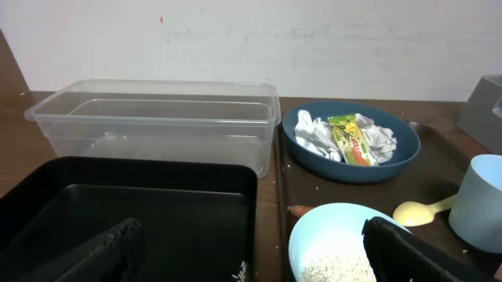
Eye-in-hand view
Laying a cloth over one half of the frame, right or left, which half leaves the rice uncovered? left
Which way should the rice slide to get farther from the centre of the photo, right or left? right
Is the bowl seen at (337,171) farther from the right or left edge of the photo? left
